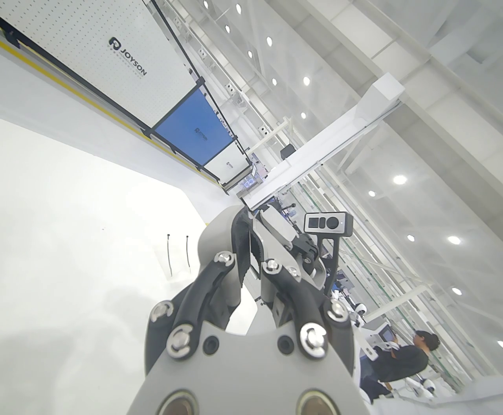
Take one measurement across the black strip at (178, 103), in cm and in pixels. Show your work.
Physical span ~ 79.0 cm
Edges: (155, 129), (203, 78)
Apparent span = sqrt((203 - 155)**2 + (129 - 78)**2) = 70 px
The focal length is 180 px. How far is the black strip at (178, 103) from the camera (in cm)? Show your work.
Distance from the camera = focal length * physical span / apparent span = 180 * 79.0 / 70 = 203.1 cm
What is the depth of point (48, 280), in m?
0.219
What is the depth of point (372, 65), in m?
2.185
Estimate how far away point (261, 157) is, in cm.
506.5
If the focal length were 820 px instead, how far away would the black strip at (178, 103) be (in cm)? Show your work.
Distance from the camera = focal length * physical span / apparent span = 820 * 79.0 / 70 = 925.4 cm
